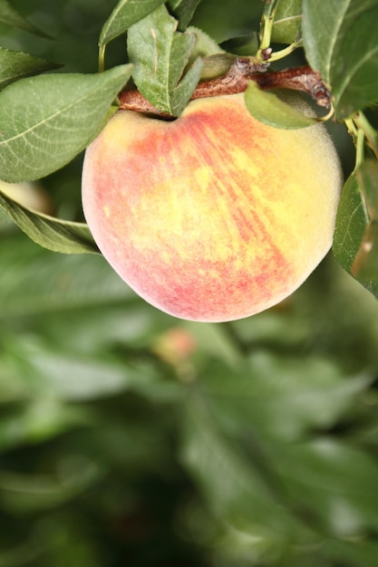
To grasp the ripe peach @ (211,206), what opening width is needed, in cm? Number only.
7.4

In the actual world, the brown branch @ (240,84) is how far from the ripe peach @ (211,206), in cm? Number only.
3.7

